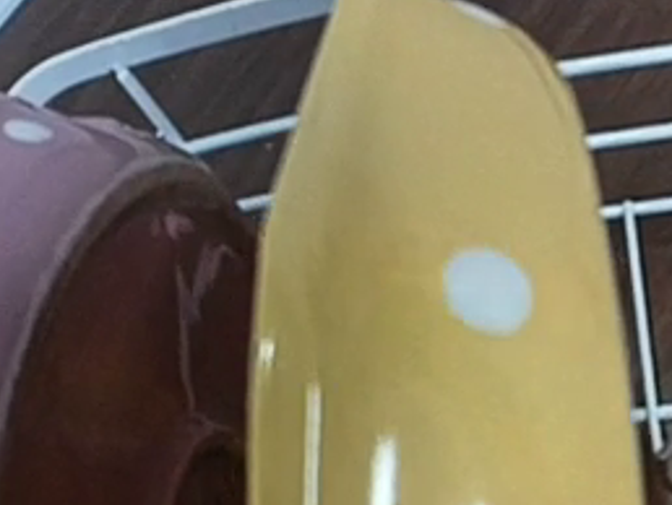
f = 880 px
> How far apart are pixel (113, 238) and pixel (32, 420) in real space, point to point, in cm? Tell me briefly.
Roughly 3.3 cm.
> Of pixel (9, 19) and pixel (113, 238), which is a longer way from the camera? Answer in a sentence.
My answer is pixel (9, 19).
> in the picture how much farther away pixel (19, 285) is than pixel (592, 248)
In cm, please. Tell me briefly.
3.2 cm.
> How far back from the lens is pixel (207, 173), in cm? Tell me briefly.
Looks like 15.7 cm.
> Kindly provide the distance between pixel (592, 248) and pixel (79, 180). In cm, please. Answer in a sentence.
I get 7.5 cm.
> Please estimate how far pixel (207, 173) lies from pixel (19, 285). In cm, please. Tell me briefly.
6.4 cm
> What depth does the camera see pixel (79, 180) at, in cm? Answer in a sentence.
The depth is 11.6 cm.
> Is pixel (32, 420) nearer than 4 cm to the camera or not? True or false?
False
